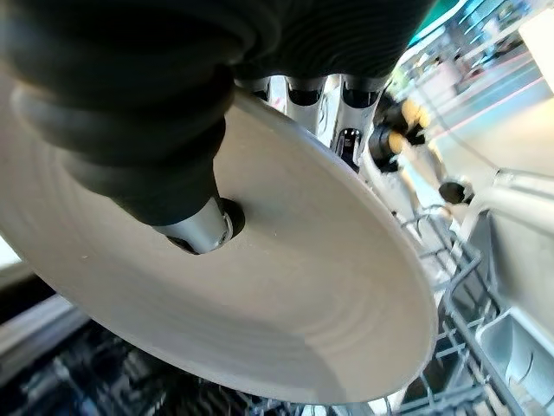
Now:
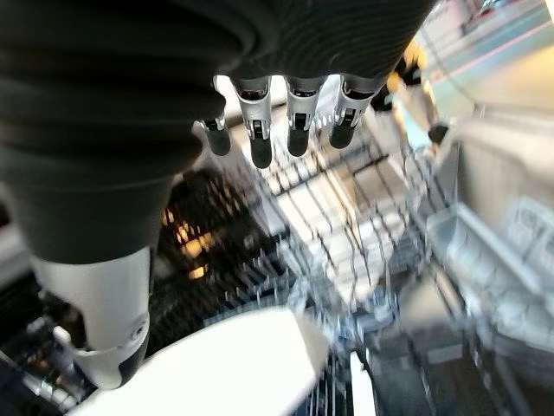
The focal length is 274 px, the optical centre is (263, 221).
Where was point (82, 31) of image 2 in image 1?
on the gripper
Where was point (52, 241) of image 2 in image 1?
on the gripper
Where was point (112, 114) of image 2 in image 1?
on the gripper
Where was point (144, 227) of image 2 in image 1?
on the gripper
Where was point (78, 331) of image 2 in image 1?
on the gripper
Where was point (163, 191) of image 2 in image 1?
on the gripper
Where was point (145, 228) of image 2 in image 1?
on the gripper
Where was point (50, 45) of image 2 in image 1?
on the gripper
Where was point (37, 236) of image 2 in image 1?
on the gripper
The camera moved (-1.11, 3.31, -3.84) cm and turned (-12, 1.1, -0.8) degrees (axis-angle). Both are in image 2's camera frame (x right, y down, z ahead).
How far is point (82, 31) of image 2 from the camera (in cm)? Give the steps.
Same point in image 1: it moves with the camera, so can't triangulate
Estimated depth ≈ 4.0 cm
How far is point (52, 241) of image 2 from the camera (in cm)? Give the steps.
Same point in image 1: it moves with the camera, so can't triangulate
Estimated depth ≈ 6.5 cm
